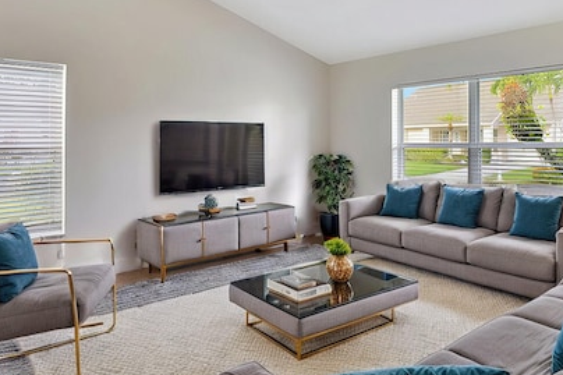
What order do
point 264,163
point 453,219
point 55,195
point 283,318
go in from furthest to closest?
point 264,163
point 453,219
point 55,195
point 283,318

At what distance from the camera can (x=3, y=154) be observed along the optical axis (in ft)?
12.1

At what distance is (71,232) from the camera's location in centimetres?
408

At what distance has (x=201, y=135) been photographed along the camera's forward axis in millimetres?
4962

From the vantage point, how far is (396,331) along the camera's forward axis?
3.26m

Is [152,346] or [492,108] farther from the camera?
[492,108]

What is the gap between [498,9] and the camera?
431 centimetres

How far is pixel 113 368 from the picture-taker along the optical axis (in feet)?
8.60

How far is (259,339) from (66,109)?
2.78 meters

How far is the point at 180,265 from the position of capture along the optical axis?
4689 mm

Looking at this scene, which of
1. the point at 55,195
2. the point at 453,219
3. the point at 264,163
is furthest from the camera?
the point at 264,163

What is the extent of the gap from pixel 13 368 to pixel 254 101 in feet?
12.8

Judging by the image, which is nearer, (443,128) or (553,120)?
(553,120)

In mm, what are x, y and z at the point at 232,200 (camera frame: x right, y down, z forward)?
(-626, 147, 5362)

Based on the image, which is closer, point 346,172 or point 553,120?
point 553,120

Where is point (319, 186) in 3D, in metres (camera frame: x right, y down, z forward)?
(0.51, -0.03, 6.21)

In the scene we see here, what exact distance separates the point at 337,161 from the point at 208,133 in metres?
2.02

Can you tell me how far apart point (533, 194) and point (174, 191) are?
12.3 feet

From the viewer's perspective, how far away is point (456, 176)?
17.7ft

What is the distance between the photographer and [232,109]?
17.4 feet

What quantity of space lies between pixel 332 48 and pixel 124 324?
14.2 feet

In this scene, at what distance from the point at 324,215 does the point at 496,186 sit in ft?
6.84

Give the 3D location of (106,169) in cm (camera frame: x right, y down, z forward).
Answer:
(-179, -19, 427)
